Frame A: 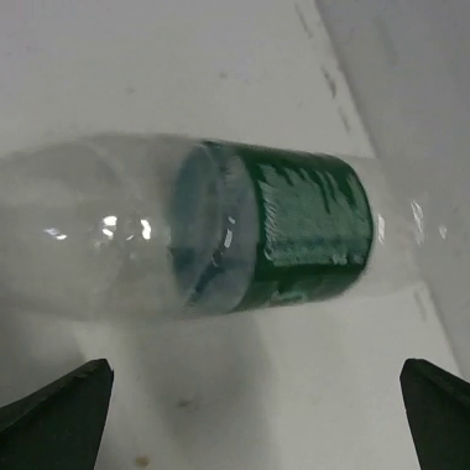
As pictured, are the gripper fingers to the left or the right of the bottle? Right.
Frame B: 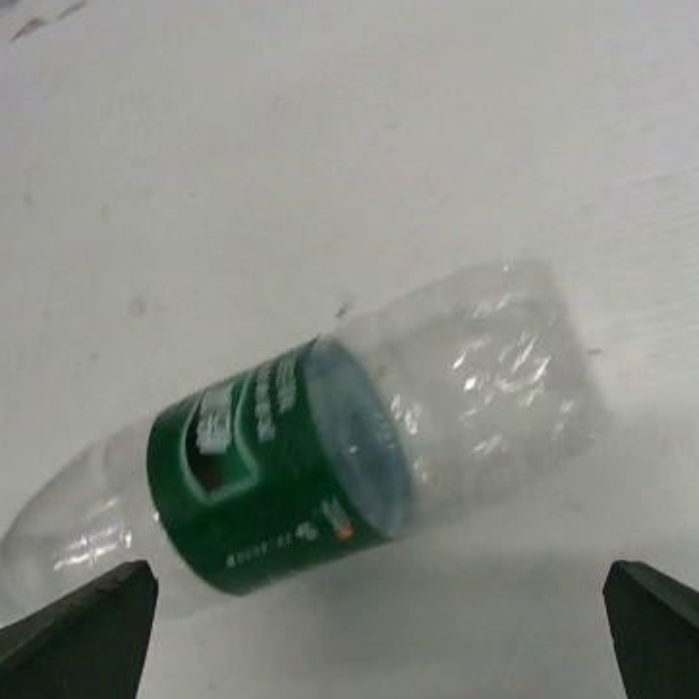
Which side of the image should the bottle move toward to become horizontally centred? Left.
